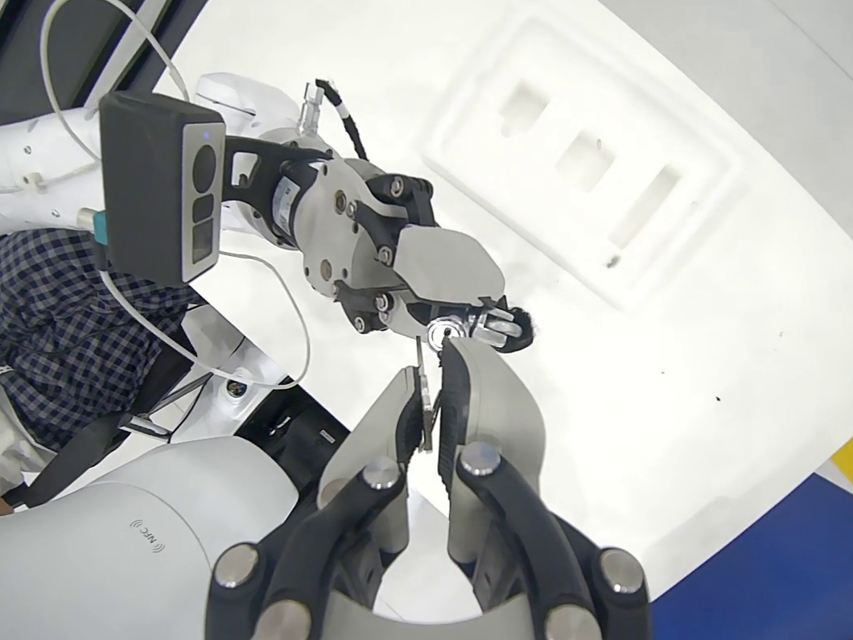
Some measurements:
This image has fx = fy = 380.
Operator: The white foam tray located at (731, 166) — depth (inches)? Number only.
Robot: 16
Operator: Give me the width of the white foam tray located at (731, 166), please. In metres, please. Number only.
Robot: 0.23
